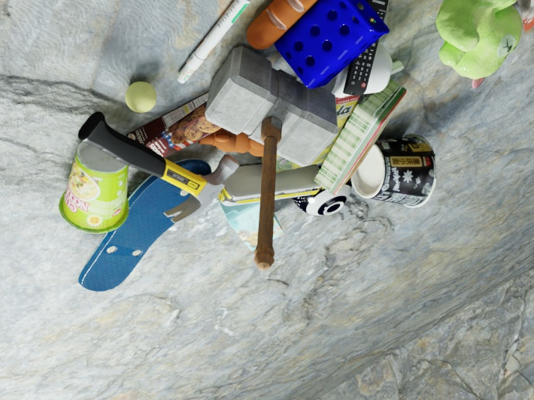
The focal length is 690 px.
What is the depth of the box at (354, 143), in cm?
115.2
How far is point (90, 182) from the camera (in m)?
0.90
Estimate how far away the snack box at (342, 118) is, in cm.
111.4
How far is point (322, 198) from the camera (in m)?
1.27
